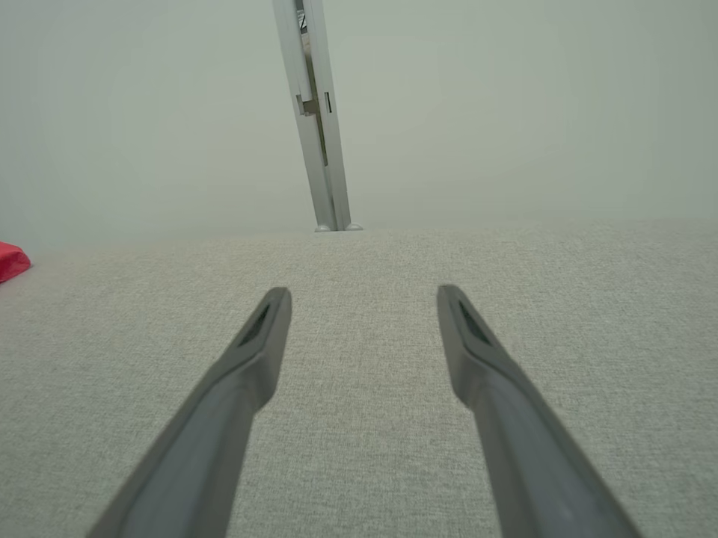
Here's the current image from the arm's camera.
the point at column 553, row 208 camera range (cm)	72.0
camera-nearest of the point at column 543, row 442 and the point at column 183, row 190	point at column 543, row 442
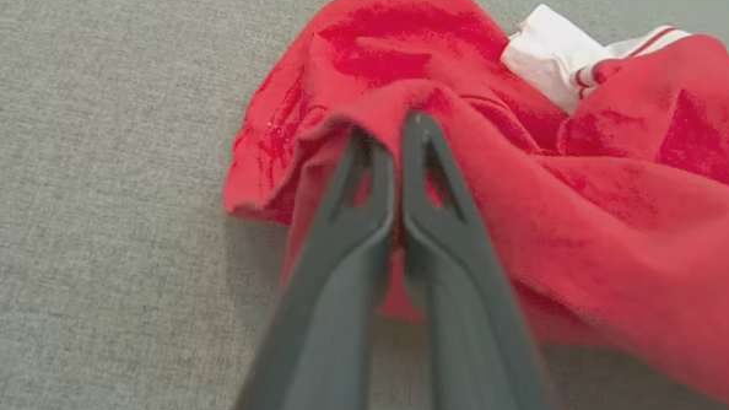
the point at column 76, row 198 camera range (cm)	21.1
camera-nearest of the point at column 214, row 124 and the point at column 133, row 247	point at column 133, row 247
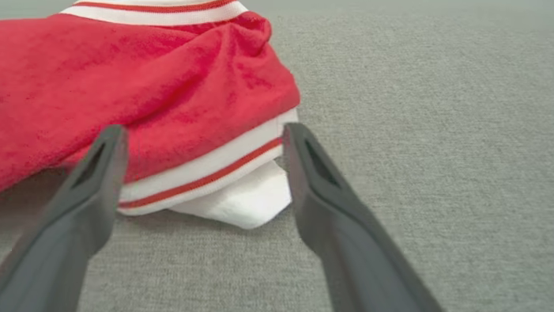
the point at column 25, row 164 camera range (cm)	14.3
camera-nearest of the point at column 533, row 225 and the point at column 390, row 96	point at column 533, row 225
